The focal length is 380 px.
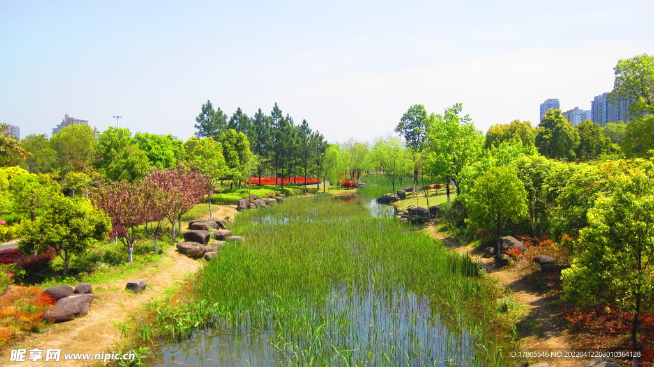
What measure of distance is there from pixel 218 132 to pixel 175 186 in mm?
45074

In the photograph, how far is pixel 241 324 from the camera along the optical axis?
986cm

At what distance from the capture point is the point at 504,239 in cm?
1559

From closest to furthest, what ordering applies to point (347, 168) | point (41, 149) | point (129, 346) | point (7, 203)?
1. point (129, 346)
2. point (7, 203)
3. point (41, 149)
4. point (347, 168)

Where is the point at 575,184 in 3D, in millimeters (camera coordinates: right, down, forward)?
(7444, 19, 11438)

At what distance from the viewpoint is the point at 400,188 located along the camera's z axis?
1943 inches

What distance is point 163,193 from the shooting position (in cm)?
1616

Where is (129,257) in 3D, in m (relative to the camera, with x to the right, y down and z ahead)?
(-7.38, 2.77, 14.31)

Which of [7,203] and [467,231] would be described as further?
[467,231]

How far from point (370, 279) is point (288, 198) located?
95.4ft

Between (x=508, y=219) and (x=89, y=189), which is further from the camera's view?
(x=89, y=189)

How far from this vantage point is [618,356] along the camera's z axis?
294 inches

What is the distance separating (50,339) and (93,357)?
131 cm

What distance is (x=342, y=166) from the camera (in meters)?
52.1

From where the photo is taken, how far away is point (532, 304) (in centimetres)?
1091

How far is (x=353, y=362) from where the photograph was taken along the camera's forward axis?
7723 millimetres

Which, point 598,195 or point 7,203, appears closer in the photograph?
point 598,195

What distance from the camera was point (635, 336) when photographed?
22.9ft

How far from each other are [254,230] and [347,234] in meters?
5.58

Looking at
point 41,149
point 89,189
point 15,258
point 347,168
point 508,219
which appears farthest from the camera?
point 347,168

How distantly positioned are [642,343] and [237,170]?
3240 centimetres

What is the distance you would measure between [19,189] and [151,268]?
7.61 metres

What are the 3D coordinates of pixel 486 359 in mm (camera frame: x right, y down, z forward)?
(3400, 3748, 8156)
